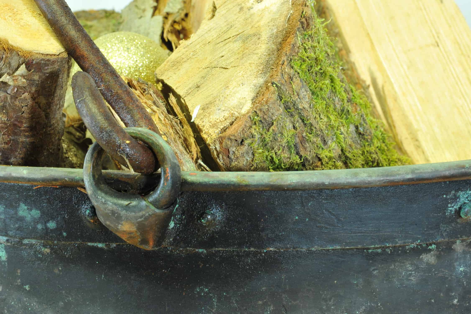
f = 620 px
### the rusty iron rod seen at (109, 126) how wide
Roughly 1.3 cm.

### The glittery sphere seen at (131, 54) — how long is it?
Roughly 7.0 cm.

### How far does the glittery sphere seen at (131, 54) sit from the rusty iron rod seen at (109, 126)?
Roughly 19.8 cm.

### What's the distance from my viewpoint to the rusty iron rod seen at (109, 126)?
Roughly 28.9 cm.

